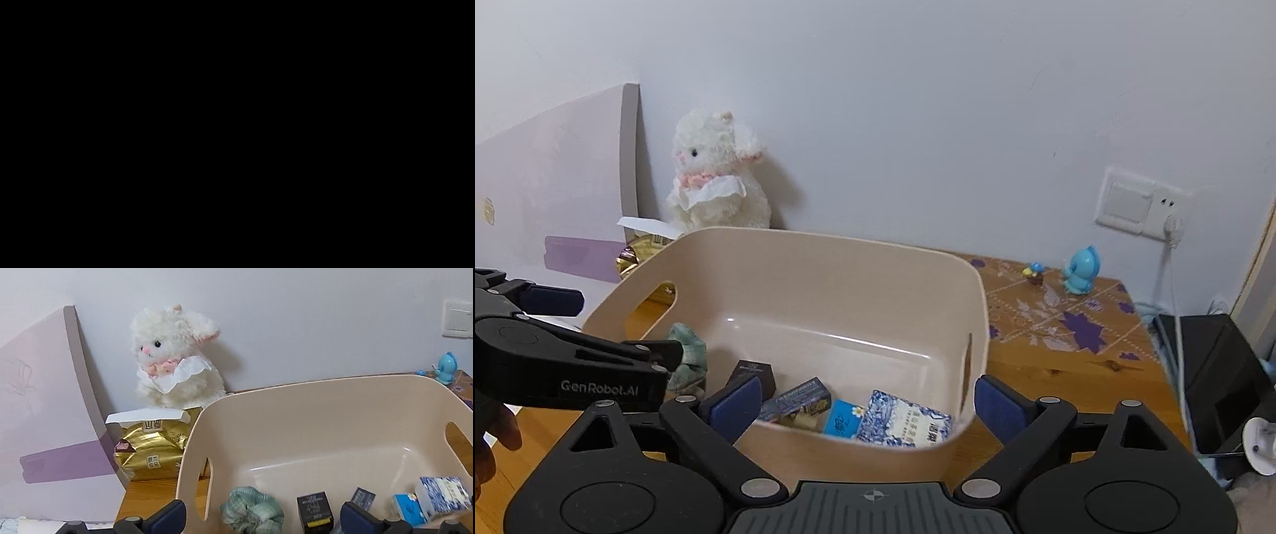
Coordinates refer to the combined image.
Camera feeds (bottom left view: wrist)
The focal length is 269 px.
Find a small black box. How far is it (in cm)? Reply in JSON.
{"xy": [315, 514], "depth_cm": 27.0}
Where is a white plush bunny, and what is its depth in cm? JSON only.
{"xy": [174, 356], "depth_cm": 39.9}
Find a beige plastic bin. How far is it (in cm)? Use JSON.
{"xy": [329, 406], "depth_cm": 32.1}
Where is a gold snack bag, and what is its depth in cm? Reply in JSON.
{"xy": [152, 449], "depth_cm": 37.0}
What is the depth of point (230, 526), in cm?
27.5
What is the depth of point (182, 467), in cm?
22.6
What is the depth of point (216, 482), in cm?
30.0
